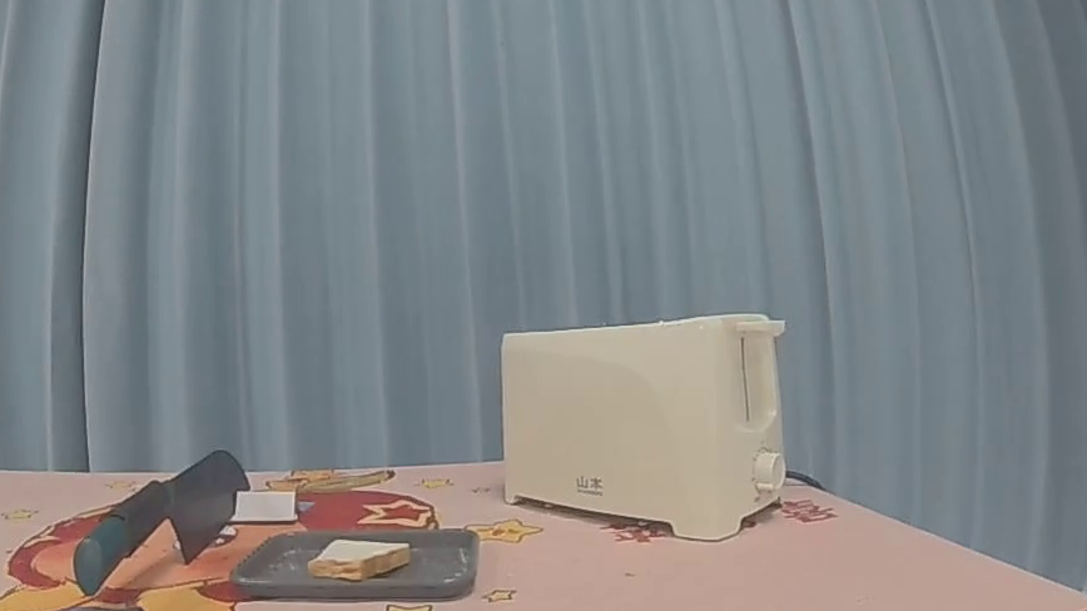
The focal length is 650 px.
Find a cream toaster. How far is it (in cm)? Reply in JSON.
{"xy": [643, 421], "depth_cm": 47.6}
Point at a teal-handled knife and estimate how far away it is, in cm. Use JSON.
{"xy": [163, 510], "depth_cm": 41.1}
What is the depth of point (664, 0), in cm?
135.7
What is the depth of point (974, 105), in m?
1.34
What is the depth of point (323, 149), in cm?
133.4
